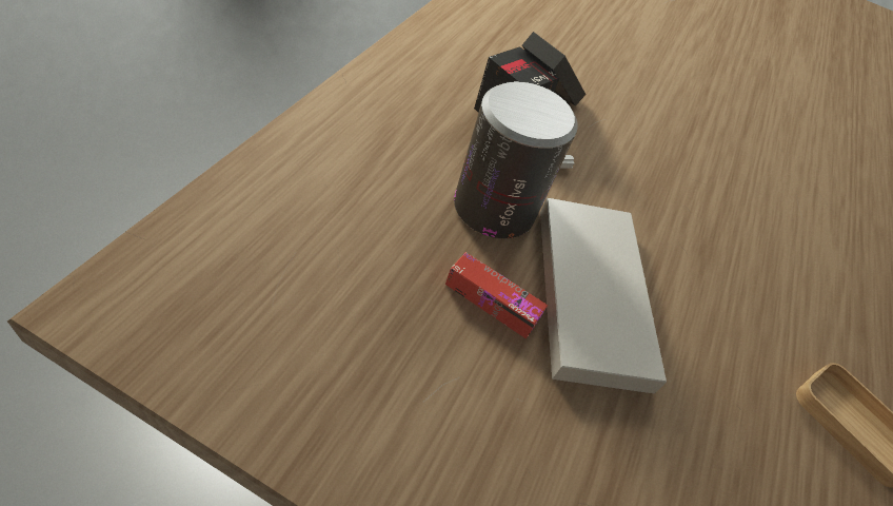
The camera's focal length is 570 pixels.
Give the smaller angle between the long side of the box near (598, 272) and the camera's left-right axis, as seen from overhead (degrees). 87
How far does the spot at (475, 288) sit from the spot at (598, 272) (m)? 0.11
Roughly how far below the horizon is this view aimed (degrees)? 50
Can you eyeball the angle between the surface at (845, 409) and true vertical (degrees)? 90
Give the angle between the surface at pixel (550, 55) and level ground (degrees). 47
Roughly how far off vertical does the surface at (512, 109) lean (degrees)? 90
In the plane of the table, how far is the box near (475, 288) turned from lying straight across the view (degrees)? 34
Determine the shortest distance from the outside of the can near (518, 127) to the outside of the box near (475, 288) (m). 0.04
